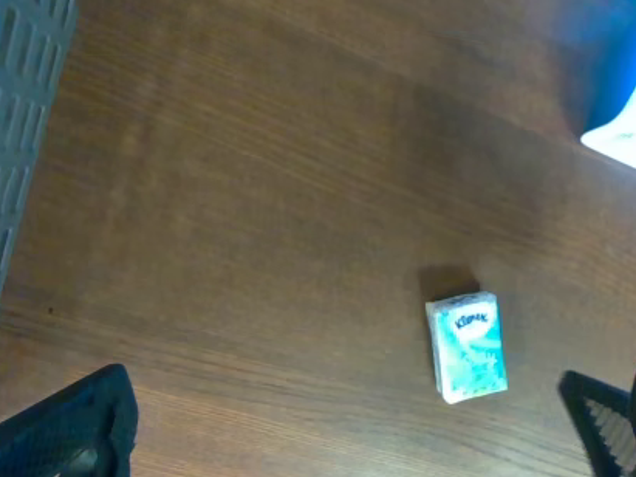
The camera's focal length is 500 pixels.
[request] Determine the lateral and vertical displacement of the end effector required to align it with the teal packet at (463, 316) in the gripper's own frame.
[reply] right by 2.3 inches / down by 6.5 inches
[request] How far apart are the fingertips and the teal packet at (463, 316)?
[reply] 11.6 inches
